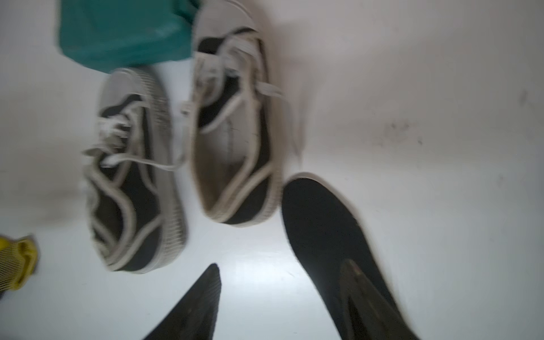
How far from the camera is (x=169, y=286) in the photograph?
26.7 cm

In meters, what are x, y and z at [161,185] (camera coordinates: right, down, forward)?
(-0.143, 0.021, 0.238)

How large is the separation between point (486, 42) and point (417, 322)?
284mm

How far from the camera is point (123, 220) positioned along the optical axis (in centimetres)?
22.0

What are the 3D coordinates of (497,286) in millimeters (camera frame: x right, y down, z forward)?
(218, 109, 187)

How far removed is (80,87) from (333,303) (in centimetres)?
48.9

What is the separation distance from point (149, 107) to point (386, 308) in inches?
11.47

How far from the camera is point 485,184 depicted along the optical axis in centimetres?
19.3

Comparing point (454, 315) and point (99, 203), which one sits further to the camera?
point (99, 203)

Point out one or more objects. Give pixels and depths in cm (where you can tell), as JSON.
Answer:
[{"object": "white table", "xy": [441, 206], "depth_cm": 20.0}, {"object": "black insole", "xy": [323, 223], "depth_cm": 21.9}, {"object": "shoe", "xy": [233, 140]}]

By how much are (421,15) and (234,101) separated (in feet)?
0.755

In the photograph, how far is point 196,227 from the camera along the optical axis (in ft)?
0.856

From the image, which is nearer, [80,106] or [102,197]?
[102,197]

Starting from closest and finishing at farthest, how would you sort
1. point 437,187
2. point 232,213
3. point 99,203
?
point 232,213
point 437,187
point 99,203

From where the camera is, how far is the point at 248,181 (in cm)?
17.7

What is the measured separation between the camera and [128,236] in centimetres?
21.0

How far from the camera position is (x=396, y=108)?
0.702 feet

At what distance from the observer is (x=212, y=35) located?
200 mm
